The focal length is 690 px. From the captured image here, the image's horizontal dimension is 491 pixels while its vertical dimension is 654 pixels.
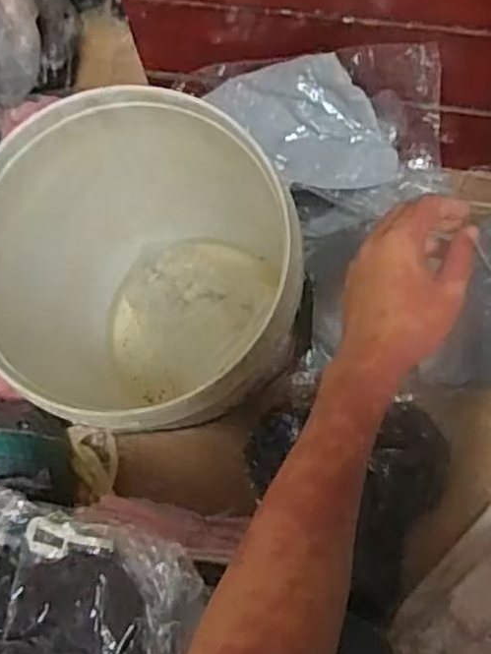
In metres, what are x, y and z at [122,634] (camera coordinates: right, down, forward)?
(-0.100, 0.250, 0.548)

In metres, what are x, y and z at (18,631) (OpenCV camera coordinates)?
(-0.188, 0.253, 0.566)

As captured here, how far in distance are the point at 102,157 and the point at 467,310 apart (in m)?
0.455

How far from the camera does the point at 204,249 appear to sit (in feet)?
3.007

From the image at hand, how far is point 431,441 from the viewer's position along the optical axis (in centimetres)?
81.9

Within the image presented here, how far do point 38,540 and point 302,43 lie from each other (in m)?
0.645

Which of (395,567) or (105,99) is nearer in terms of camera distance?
(105,99)

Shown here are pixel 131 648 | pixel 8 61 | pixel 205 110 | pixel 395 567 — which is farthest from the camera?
pixel 8 61

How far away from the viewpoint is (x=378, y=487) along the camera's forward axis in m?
0.800

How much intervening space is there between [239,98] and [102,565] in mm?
571

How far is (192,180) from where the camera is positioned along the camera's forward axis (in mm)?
826

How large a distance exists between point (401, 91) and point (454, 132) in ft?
0.646

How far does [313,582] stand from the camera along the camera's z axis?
410mm

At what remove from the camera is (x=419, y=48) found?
76.6 centimetres

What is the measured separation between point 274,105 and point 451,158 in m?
0.276

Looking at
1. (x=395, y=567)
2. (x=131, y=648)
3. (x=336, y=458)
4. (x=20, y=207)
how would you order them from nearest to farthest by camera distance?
(x=336, y=458)
(x=131, y=648)
(x=20, y=207)
(x=395, y=567)

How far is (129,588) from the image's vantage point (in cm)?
56.1

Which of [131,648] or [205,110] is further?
[205,110]

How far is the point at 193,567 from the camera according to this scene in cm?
56.8

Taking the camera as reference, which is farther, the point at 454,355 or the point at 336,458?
the point at 454,355

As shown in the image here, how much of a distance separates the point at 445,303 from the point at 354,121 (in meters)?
0.425

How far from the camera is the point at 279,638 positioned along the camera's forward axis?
0.391 meters

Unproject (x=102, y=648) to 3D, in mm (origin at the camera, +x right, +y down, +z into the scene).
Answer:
(-115, 259, 544)
